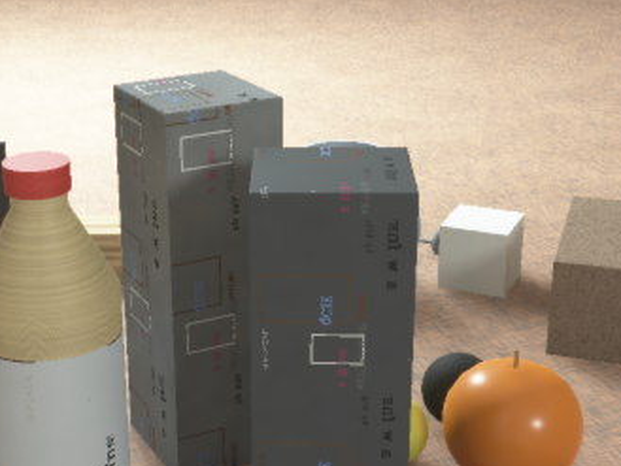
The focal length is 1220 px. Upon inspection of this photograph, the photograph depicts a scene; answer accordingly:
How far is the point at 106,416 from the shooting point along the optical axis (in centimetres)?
55.0

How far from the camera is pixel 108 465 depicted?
559 millimetres

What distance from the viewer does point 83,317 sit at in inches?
20.68

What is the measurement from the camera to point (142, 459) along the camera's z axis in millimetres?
676

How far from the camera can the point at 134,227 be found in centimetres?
64.5

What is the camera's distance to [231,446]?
66.4 cm

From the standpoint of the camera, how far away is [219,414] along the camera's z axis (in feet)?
2.143

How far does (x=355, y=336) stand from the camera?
536 millimetres

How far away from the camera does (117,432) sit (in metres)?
0.561
